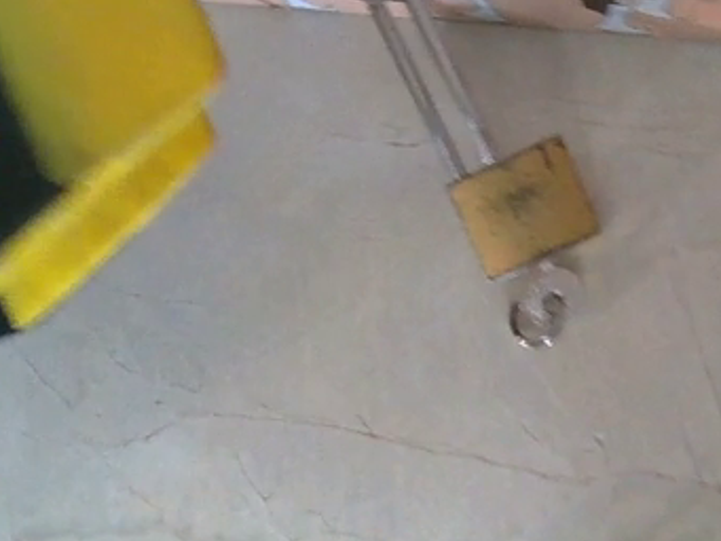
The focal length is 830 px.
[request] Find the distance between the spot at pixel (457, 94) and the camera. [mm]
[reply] It's about 219 mm away.
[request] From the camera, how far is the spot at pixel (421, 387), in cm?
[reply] About 22.0 cm.
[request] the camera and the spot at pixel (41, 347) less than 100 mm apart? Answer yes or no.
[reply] no
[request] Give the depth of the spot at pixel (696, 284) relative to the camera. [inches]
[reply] About 7.4 in.
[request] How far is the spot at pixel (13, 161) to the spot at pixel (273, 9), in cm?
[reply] Best guess: 17.7 cm.
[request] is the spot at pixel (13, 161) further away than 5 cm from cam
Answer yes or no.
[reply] yes
